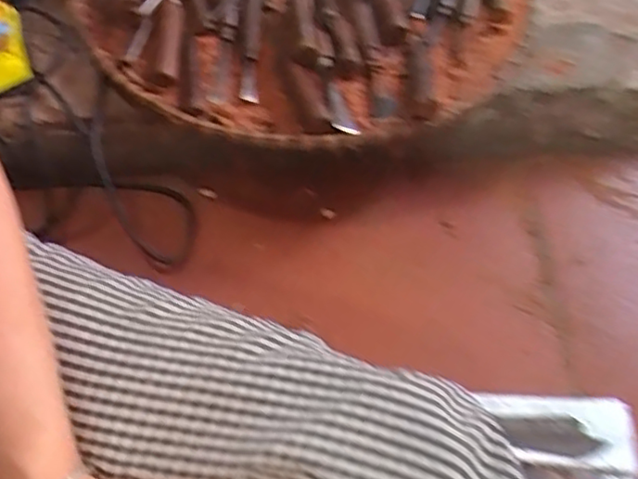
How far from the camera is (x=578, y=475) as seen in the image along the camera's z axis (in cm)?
55.9

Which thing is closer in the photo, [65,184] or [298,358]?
[298,358]

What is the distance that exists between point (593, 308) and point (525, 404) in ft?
0.447

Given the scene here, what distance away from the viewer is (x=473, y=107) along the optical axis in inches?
25.03

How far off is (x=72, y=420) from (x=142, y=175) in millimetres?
366

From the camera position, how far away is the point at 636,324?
649 mm

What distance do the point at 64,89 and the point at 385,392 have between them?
0.462 metres

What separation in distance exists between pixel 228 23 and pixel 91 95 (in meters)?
0.162

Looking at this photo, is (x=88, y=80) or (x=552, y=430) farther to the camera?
(x=88, y=80)

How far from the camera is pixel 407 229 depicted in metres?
0.680

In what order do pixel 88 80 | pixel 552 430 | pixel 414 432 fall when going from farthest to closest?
pixel 88 80 → pixel 552 430 → pixel 414 432

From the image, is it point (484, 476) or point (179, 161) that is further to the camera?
point (179, 161)

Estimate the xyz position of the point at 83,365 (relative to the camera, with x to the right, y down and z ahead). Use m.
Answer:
(-0.137, 0.073, 0.361)

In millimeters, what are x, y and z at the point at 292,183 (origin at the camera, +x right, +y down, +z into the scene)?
(-29, -61, 674)

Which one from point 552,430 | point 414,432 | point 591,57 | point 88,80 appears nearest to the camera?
point 414,432

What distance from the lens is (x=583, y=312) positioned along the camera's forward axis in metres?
0.650

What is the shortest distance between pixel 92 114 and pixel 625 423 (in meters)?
0.578

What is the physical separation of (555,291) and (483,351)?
0.337 ft

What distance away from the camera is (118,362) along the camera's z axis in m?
0.362

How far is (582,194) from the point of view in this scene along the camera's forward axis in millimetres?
718

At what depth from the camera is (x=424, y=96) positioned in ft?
1.946

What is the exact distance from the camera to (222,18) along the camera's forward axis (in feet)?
2.137

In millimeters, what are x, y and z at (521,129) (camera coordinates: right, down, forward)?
(227, -124, 715)
